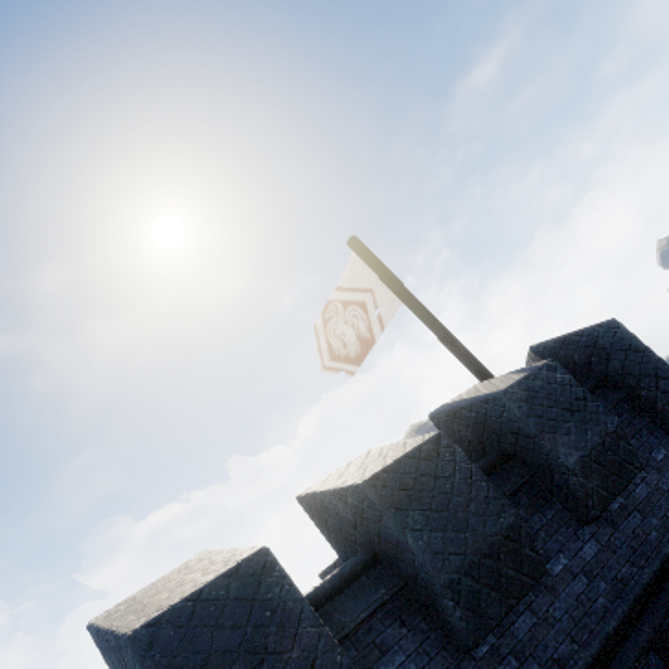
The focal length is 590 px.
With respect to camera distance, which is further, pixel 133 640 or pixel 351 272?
pixel 351 272

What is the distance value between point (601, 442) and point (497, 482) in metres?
1.48

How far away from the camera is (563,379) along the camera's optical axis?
7957 mm

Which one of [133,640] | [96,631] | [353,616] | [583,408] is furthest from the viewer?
[583,408]

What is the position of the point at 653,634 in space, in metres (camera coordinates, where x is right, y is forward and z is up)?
(3.51, 6.44, -3.36)

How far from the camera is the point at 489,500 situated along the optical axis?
612cm

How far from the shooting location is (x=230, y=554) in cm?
516

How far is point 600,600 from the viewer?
252 inches

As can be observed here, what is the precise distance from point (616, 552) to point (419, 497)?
2880mm

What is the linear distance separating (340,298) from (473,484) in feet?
21.0

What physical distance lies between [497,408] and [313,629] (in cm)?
387

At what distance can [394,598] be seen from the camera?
556 cm

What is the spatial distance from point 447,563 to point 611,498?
2805 millimetres

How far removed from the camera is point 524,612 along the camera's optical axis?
5966 millimetres

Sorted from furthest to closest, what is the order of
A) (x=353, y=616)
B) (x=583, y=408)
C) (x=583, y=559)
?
(x=583, y=408) → (x=583, y=559) → (x=353, y=616)

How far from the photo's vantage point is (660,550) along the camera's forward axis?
7.18 meters

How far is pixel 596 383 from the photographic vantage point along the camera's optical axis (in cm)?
909

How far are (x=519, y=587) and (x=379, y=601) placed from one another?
1468 mm

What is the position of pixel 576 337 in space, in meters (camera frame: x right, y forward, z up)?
(3.76, 9.48, -0.13)

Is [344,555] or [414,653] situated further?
[344,555]

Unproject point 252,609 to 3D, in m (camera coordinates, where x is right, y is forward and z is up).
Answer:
(-0.66, 4.50, -2.23)

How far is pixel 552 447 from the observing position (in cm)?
703

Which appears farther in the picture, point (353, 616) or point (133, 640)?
point (353, 616)
